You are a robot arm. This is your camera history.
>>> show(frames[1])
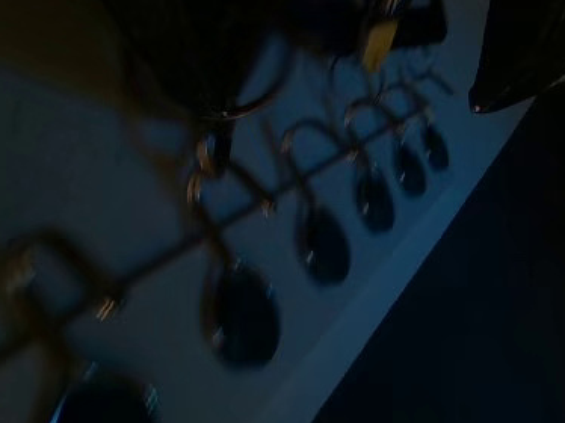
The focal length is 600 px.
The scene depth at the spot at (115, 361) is 0.10 metres.
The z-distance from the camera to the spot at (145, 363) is 0.10 metres.
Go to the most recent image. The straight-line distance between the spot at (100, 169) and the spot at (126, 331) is 0.03 metres.
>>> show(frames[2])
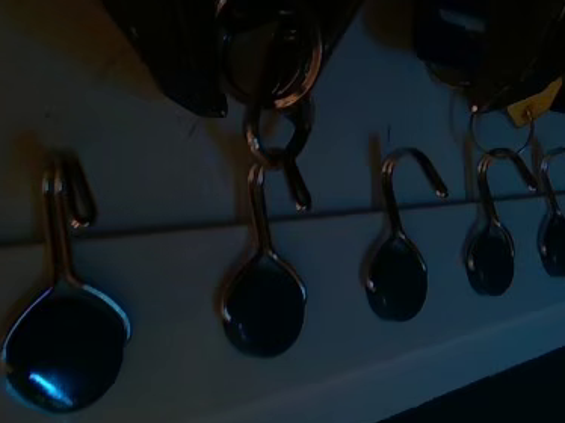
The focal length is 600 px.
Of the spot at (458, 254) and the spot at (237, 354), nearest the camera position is the spot at (237, 354).
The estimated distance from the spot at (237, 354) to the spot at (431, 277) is 0.06 metres.
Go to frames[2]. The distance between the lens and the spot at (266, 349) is 0.13 metres.
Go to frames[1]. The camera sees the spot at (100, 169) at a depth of 0.11 metres.
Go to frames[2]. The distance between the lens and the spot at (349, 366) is 0.15 metres.
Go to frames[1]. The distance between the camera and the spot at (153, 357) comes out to 0.10 metres.
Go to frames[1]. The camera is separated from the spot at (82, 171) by 0.10 metres.
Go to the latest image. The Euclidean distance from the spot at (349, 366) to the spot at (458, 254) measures 0.05 metres.
